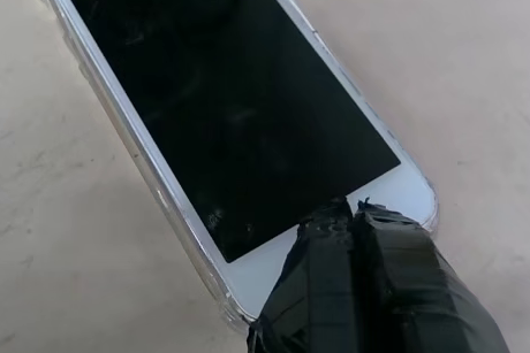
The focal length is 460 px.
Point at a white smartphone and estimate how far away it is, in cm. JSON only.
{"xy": [244, 124], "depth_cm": 10.7}
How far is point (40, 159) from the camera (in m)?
0.101
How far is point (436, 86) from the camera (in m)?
0.122
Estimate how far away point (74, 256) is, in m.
0.094
